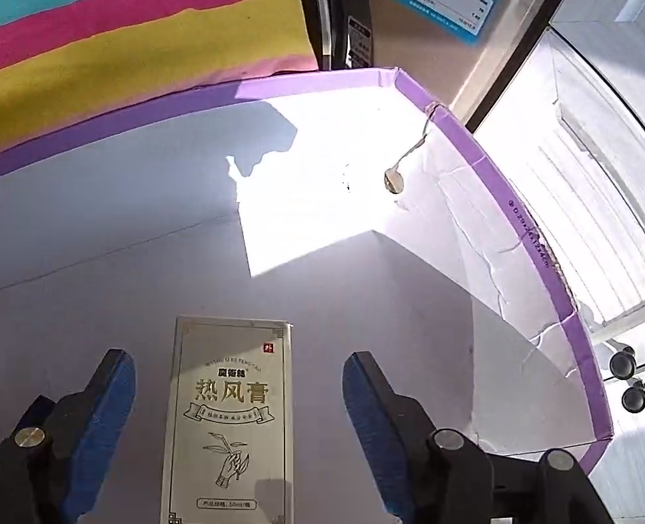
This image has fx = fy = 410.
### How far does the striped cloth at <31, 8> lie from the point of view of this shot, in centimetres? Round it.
14 cm

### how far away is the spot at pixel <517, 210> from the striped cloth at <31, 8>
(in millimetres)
271 mm

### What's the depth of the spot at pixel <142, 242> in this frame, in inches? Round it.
10 in

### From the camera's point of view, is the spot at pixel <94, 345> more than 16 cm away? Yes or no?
yes

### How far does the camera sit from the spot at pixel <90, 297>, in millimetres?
221 mm

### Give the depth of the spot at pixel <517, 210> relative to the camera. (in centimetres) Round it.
20 cm

